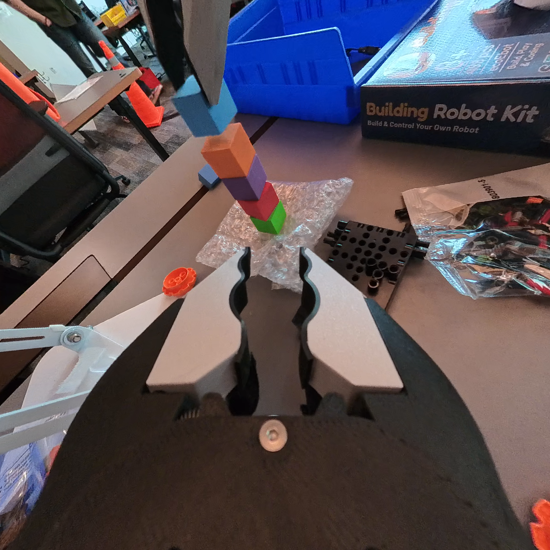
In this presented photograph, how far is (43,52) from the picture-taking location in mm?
4332

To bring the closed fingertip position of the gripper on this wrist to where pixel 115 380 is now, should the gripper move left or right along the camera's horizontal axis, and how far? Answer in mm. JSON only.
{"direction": "left", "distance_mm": 44}

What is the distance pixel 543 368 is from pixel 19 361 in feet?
1.70

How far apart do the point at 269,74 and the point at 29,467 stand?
489 mm

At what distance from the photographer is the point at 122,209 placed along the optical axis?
410mm

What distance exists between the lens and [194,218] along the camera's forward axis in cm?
32.4

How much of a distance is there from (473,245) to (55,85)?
413.1 centimetres

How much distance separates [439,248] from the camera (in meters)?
0.18

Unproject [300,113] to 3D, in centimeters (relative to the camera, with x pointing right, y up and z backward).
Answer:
(3.8, 23.8, -34.1)

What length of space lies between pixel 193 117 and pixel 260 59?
248 millimetres

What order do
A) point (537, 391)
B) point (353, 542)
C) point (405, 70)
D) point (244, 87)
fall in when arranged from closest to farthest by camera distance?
1. point (353, 542)
2. point (537, 391)
3. point (405, 70)
4. point (244, 87)

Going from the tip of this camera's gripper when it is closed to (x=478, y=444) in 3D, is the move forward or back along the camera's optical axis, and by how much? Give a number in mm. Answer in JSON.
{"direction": "back", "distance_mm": 100}

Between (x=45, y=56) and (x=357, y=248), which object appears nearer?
(x=357, y=248)

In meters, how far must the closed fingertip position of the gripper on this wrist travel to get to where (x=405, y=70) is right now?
0.24

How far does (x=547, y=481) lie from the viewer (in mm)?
116

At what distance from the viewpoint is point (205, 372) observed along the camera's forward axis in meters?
0.07

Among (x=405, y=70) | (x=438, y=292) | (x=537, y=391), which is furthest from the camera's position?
(x=405, y=70)

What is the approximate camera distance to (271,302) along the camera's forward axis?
0.22 meters

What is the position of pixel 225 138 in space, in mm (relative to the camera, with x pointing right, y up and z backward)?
(-34, 95, -161)

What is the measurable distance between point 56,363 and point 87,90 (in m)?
1.75

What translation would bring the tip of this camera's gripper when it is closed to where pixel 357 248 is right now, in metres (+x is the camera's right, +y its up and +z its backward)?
(0.067, 0.007, -0.038)

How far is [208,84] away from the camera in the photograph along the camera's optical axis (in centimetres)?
12.4

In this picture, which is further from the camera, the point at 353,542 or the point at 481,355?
the point at 481,355

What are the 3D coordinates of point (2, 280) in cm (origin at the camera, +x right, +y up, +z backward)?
(-167.7, -3.4, -141.8)

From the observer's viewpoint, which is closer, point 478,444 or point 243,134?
point 478,444

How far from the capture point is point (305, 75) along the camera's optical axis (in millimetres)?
283

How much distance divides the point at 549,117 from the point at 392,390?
0.856 feet
